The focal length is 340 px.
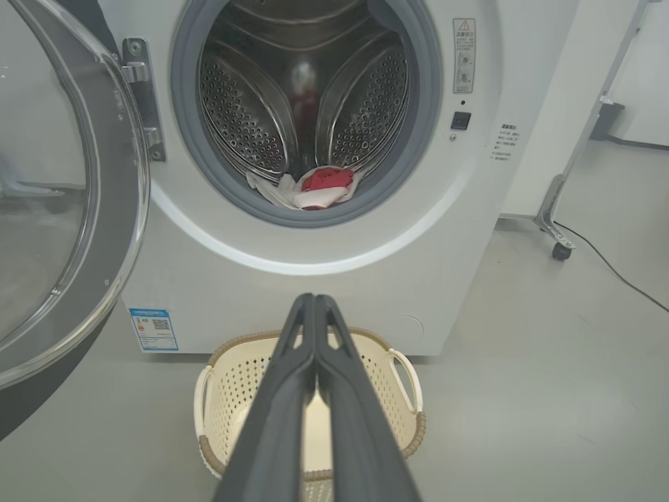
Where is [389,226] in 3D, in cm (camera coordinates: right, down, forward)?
(8.1, -3.3, 51.5)

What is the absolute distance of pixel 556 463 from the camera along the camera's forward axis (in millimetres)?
553

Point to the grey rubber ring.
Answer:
(427, 104)

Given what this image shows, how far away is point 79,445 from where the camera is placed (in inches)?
18.59

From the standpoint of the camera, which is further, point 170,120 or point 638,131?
point 638,131

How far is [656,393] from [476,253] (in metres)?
0.564

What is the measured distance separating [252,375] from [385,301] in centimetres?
25.0

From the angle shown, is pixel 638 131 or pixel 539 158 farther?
pixel 638 131

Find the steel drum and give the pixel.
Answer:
(240, 104)

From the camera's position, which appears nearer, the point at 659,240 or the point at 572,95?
the point at 572,95

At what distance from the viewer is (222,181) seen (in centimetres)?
45.9

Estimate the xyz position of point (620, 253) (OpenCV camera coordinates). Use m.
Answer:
(1.031, 0.010, 1.280)

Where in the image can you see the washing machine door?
(2, 231)

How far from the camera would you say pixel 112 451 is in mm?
473

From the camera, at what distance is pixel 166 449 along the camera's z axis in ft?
1.604

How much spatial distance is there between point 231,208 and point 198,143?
0.096m

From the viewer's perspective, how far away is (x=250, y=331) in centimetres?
58.0

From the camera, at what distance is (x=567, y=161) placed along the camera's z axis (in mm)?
1166

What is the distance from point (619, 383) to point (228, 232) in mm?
848

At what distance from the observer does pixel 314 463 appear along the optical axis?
0.483 metres
